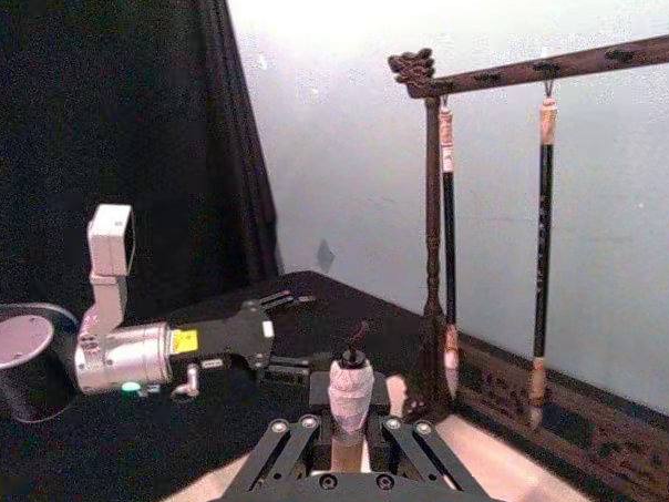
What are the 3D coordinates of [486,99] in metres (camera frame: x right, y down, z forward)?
(0.179, -0.179, 0.512)

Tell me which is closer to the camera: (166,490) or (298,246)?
(166,490)

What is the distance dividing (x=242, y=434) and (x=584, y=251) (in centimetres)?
42.1

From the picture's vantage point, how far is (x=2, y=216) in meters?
0.77

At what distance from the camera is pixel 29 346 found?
358mm

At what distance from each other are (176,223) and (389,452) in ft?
3.00

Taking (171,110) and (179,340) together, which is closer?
(179,340)

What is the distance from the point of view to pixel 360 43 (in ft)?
2.16

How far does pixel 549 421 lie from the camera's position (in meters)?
0.35

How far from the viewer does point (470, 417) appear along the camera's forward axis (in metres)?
0.46

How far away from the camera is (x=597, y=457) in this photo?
1.039 ft

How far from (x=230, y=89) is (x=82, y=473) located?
2.599 ft

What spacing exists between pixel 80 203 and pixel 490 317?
30.52 inches

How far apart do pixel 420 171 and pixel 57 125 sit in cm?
67.6

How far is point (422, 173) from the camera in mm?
629

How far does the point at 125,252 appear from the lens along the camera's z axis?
1.035 ft

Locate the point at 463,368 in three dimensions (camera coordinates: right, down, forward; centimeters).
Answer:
(12.0, 10.9, 40.8)

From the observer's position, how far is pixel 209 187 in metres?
1.00

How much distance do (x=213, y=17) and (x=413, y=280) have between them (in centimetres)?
71.3

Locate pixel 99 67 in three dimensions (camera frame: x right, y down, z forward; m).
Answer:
(-0.455, -0.356, 0.826)

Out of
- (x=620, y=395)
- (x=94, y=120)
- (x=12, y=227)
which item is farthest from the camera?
(x=94, y=120)

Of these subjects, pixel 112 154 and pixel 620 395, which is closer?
pixel 620 395

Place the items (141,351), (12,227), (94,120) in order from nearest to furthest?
(141,351), (12,227), (94,120)
